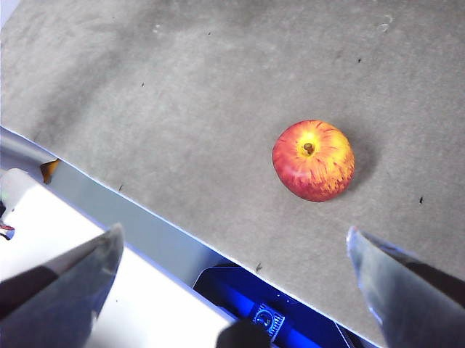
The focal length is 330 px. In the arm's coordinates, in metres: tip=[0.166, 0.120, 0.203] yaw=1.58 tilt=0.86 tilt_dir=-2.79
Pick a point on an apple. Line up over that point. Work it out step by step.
Apple: pixel (314, 159)
Where the gripper would land: (312, 284)
Error right in the image ~ 0.019 m
Error up in the image ~ 0.092 m
Image right, in the arm's axes = (cos(yaw), sin(yaw)) = (cos(1.58), sin(1.58)) = (-0.009, 1.000)
Image up, in the arm's axes = (-sin(yaw), cos(yaw)) = (-1.000, -0.009)
Move = error right * image right + error up * image up = 0.019 * (-0.009, 1.000) + 0.092 * (-1.000, -0.009) = (-0.092, 0.018) m
Goal = tip + move = (0.166, 0.120) + (-0.092, 0.018) = (0.074, 0.138) m
Length of the move = sqrt((-0.092)**2 + 0.018**2) = 0.094 m
Lined up already (within 0.02 m)? 0.094 >= 0.02, so no
